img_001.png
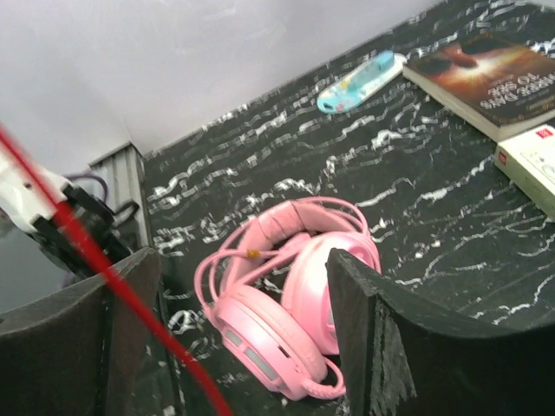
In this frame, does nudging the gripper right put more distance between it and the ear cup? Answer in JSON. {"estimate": false}
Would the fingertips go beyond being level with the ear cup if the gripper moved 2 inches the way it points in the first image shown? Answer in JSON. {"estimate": true}
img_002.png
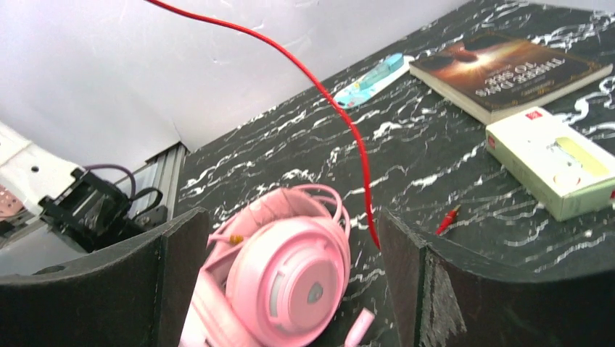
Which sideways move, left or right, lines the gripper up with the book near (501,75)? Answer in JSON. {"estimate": "right"}
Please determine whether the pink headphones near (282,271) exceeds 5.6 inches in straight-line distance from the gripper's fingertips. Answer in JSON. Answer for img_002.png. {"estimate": false}
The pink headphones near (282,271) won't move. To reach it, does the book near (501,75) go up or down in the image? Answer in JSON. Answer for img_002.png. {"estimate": "down"}
